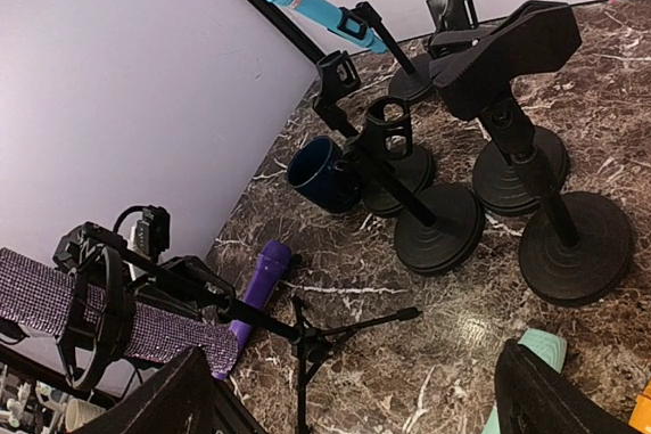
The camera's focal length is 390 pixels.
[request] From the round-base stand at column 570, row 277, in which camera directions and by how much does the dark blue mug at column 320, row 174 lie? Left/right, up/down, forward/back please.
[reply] Left by 22.6 cm, up by 8.5 cm and forward by 22.6 cm.
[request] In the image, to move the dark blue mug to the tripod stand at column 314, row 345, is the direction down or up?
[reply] Down.
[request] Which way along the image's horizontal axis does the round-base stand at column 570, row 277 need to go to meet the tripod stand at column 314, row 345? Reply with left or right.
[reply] Left.
